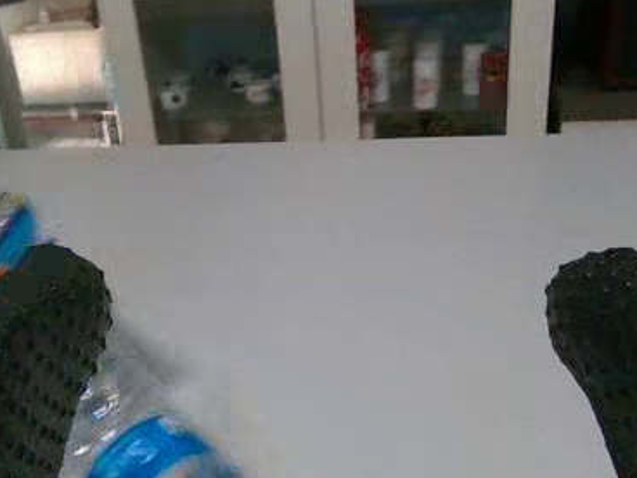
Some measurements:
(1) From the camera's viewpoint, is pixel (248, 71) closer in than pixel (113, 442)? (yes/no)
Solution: No
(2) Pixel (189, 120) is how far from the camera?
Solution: 115cm
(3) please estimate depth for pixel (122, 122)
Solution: 112cm
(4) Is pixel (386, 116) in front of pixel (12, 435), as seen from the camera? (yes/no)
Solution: No
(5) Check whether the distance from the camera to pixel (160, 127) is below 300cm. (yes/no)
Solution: Yes
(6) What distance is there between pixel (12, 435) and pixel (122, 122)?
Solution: 111cm
